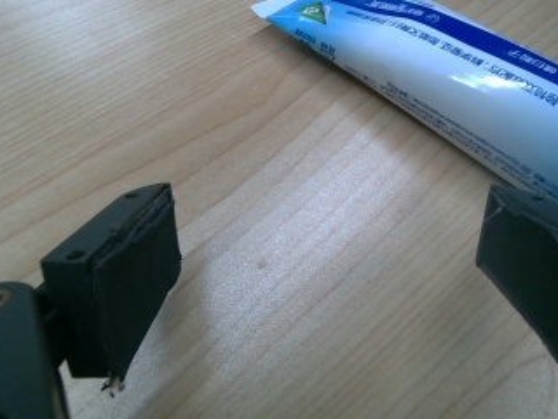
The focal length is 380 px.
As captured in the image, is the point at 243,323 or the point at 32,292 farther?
the point at 243,323

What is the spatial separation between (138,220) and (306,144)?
7.1cm

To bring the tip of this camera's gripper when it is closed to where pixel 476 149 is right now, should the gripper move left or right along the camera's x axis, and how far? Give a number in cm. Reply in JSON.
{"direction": "right", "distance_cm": 4.8}

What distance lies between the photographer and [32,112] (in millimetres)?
140

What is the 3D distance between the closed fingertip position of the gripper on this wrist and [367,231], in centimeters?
1.5

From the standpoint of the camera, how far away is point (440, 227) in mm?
121

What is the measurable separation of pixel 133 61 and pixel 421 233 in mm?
126

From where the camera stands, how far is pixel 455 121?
0.119 meters

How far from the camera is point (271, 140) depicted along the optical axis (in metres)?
0.136

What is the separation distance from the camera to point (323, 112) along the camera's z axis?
14.1cm

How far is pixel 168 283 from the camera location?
0.096 meters

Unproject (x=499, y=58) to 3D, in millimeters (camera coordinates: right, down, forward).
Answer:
(69, -47, 113)

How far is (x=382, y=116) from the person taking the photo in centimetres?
14.1

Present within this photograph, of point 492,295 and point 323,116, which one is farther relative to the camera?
point 323,116

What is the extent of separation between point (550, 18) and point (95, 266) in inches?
8.33

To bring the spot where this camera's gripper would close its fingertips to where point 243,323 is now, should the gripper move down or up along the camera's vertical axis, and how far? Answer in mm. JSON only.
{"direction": "down", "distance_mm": 30}

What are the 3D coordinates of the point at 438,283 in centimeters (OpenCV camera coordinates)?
(4.9, 2.3, 11.3)

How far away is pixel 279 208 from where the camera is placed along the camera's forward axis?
0.124 m

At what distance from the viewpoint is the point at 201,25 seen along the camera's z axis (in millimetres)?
161

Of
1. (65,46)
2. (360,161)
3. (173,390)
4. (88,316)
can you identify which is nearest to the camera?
(88,316)

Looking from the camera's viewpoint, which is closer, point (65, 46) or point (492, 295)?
point (492, 295)

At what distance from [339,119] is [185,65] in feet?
0.211

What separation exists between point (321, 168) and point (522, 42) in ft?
0.374

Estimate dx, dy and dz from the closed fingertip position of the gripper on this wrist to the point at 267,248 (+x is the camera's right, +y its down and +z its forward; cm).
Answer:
(-2.1, 1.0, 0.7)

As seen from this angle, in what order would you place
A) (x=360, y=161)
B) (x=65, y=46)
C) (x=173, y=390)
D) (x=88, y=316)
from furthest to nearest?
(x=65, y=46), (x=360, y=161), (x=173, y=390), (x=88, y=316)

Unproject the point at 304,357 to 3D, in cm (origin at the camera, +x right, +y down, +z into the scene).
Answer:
(0.7, 4.1, 10.4)

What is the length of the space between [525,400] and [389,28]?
12.2 cm
